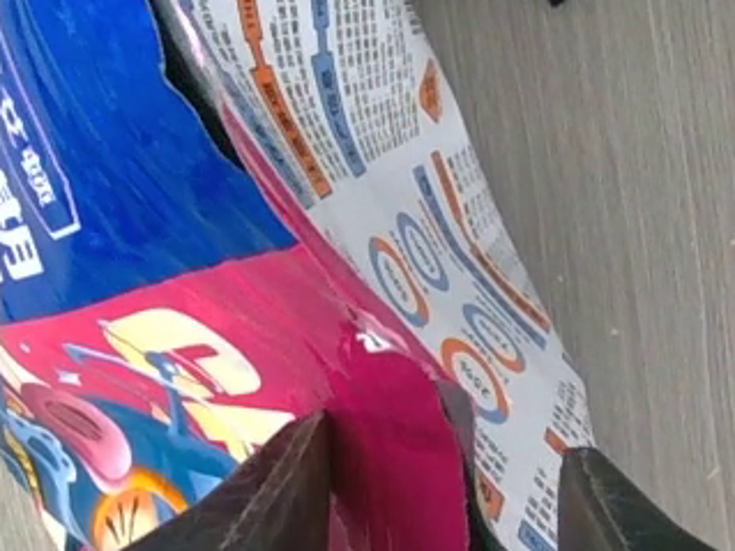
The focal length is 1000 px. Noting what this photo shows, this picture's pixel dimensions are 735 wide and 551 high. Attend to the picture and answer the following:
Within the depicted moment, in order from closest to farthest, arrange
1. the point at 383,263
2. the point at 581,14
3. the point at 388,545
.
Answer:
1. the point at 388,545
2. the point at 383,263
3. the point at 581,14

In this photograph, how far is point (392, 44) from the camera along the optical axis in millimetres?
286

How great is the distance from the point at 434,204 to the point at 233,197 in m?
0.142

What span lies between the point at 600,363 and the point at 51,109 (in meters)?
0.321

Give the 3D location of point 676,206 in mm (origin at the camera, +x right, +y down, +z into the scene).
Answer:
(141, -31, 445)

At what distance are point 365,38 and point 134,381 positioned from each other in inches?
4.90

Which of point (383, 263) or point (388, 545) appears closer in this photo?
point (388, 545)

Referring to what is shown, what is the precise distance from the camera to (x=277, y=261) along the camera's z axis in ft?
0.527

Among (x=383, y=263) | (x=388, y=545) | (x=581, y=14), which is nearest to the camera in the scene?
(x=388, y=545)

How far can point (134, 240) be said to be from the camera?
0.172 meters

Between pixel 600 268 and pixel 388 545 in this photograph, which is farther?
pixel 600 268

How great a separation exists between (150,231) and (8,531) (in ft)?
0.948

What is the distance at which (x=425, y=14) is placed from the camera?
0.424m

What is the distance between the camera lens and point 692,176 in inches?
17.55

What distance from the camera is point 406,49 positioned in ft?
0.979

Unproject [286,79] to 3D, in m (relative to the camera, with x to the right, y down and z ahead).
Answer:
(-0.018, -0.044, 0.234)

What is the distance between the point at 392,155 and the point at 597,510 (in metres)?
0.183

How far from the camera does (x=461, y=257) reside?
0.996ft

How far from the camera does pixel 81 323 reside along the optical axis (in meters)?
0.186

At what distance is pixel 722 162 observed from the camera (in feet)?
1.467

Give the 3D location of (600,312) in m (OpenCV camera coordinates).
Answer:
(0.106, 0.017, 0.443)

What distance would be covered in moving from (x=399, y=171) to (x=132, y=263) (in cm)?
12.1
